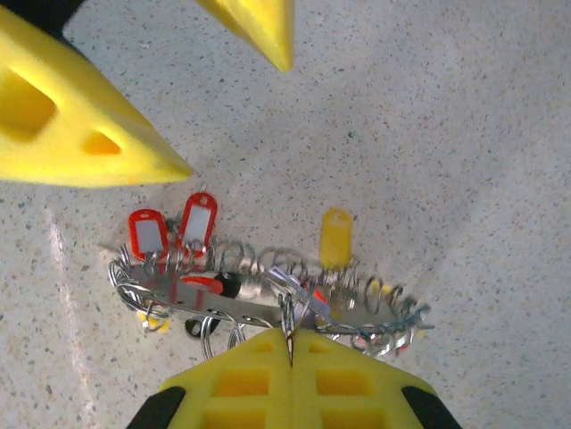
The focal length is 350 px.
Looking through the camera, the point at (272, 161) is about 27.1 centimetres away.
From the viewpoint of this photo, the point at (419, 120) is 30.3 centimetres away.
Between the point at (76, 271) and the point at (359, 164), the lens is nearest to the point at (76, 271).
Comparing how far the point at (397, 46) and the point at (20, 124) are from the camera, the nearer is the point at (20, 124).
Along the camera's viewing axis, the point at (113, 316) is 22.2 centimetres out.
